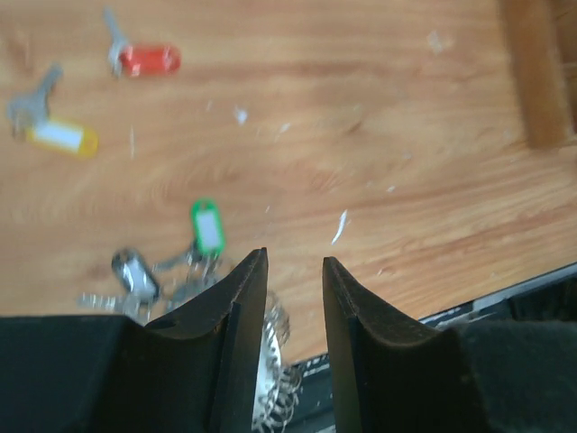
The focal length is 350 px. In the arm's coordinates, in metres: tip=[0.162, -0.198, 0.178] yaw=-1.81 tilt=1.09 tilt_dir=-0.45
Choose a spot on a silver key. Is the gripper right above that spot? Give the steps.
Silver key: pixel (27, 112)
Where the gripper would land: (224, 272)
Offset right in the image ≈ -0.152 m
Offset up in the image ≈ 0.110 m
Image right, in the arm's axes = (cos(yaw), sin(yaw)) = (cos(-1.81), sin(-1.81)) = (-0.237, -0.972)
Image up, in the arm's axes = (-sin(yaw), cos(yaw)) = (0.972, -0.237)
Move = offset right * image right + offset up * image up = -0.152 * (-0.237, -0.972) + 0.110 * (0.972, -0.237) = (0.143, 0.122) m
Target = tip + move = (0.162, -0.198) + (0.143, 0.122) = (0.305, -0.076) m
Distance to move = sqrt(0.143^2 + 0.122^2) = 0.188 m
Lined up (within 0.02 m)? 0.188 >= 0.02, so no
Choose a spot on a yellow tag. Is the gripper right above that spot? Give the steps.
Yellow tag: pixel (59, 135)
Where the gripper would land: (224, 272)
Offset right in the image ≈ -0.131 m
Offset up in the image ≈ 0.096 m
Image right, in the arm's axes = (cos(yaw), sin(yaw)) = (cos(-1.81), sin(-1.81)) = (-0.237, -0.972)
Image up, in the arm's axes = (-sin(yaw), cos(yaw)) = (0.972, -0.237)
Move = offset right * image right + offset up * image up = -0.131 * (-0.237, -0.972) + 0.096 * (0.972, -0.237) = (0.124, 0.105) m
Target = tip + move = (0.162, -0.198) + (0.124, 0.105) = (0.286, -0.093) m
Distance to move = sqrt(0.124^2 + 0.105^2) = 0.162 m
Lined up (within 0.02 m)? 0.162 >= 0.02, so no
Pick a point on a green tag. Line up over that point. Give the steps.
Green tag: pixel (205, 214)
Where the gripper would land: (224, 272)
Offset right in the image ≈ -0.020 m
Offset up in the image ≈ 0.047 m
Image right, in the arm's axes = (cos(yaw), sin(yaw)) = (cos(-1.81), sin(-1.81)) = (-0.237, -0.972)
Image up, in the arm's axes = (-sin(yaw), cos(yaw)) = (0.972, -0.237)
Move = offset right * image right + offset up * image up = -0.020 * (-0.237, -0.972) + 0.047 * (0.972, -0.237) = (0.050, 0.008) m
Target = tip + move = (0.162, -0.198) + (0.050, 0.008) = (0.212, -0.190) m
Distance to move = sqrt(0.050^2 + 0.008^2) = 0.051 m
Lined up before the move (within 0.02 m)? 0.051 >= 0.02, so no
